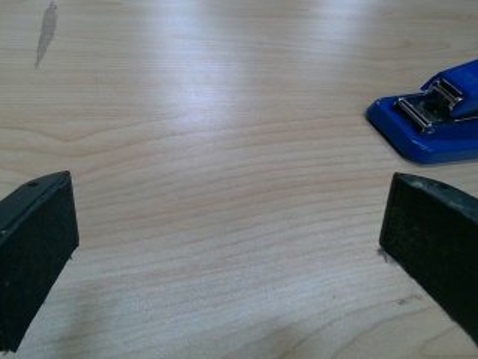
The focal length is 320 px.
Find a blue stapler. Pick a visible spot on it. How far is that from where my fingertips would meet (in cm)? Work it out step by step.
Where the fingertips would meet: pixel (225, 198), depth ≈ 11.2 cm
Blue stapler: pixel (445, 123), depth ≈ 18.0 cm
Ahead = object depth − fingertip depth = 18.0 − 11.2 = 6.8 cm
Right of the fingertips ≈ 13.0 cm
Down from the fingertips ≈ -3.8 cm
Distance = √(ahead² + right² + down²) = √(6.8² + 13.0² + (-3.8)²) = 15.2 cm
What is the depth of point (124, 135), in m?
0.164
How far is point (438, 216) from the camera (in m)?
0.071
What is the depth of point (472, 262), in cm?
6.4
